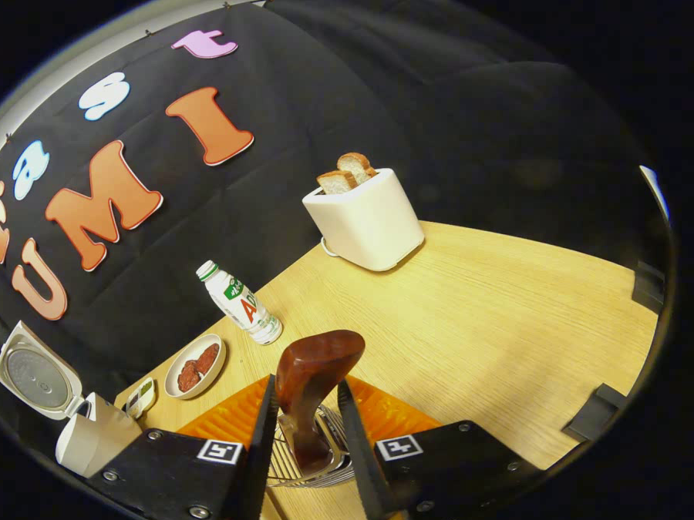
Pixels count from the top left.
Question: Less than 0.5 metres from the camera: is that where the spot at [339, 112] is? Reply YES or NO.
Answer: NO

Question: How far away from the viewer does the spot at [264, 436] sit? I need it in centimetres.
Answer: ~7.3 centimetres

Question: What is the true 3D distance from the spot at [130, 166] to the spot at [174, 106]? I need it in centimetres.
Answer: ~24.0 centimetres

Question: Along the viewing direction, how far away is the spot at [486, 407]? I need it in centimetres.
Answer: ~16.2 centimetres

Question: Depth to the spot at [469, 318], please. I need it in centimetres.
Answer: ~26.5 centimetres

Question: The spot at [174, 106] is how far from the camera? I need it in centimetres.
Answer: ~44.5 centimetres

